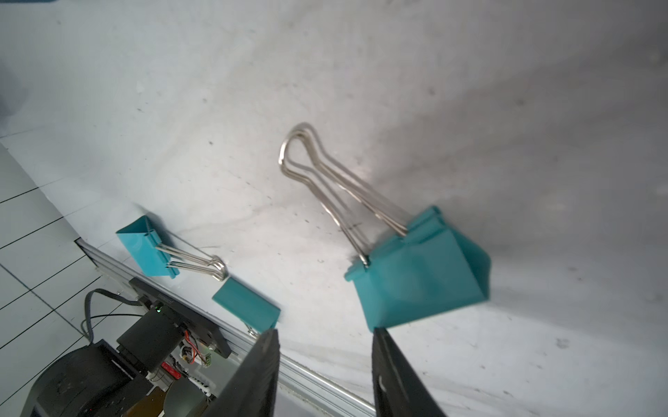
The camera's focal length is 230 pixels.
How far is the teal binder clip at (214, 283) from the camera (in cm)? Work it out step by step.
Real size ≈ 14.7 cm
Opposite edges: (119, 230), (277, 319)
Size in pixels = √((277 − 119)² + (319 − 230)²) = 181 px
Depth = focal length × real size / size in pixels = 230 × 14.7 / 181 = 18.7 cm
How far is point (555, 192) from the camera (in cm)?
6.0
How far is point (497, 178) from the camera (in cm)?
6.5
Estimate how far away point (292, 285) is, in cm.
14.8
